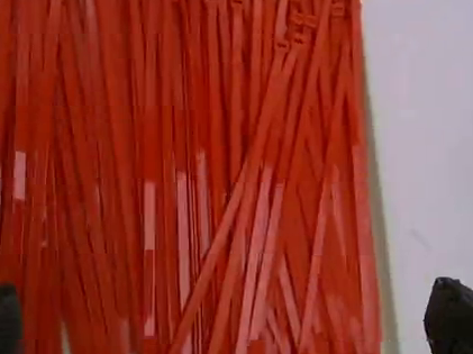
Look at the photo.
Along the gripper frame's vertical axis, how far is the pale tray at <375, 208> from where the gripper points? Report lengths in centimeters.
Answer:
Down 8.8 centimeters
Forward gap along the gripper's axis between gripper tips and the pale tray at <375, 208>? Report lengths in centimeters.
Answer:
16.6 centimeters
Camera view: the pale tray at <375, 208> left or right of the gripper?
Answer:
Right
